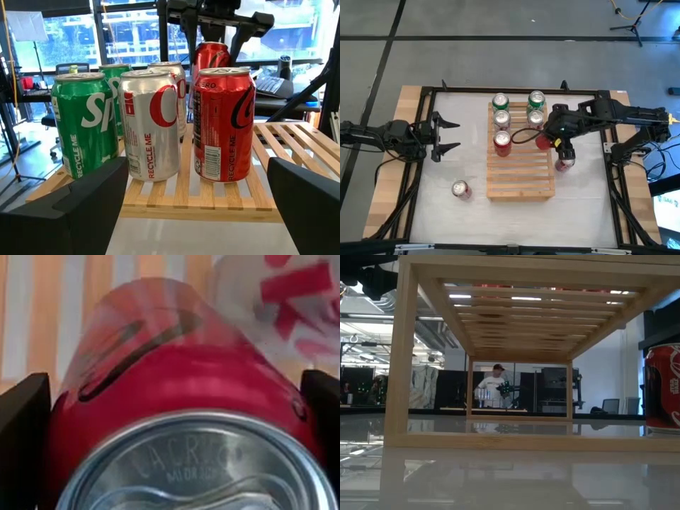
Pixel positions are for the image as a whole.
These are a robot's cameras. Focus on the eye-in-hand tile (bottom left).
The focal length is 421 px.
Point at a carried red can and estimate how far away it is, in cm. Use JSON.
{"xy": [178, 418], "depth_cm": 7.4}
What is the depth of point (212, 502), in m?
0.075
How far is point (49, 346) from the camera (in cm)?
21.4
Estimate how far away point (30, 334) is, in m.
0.213
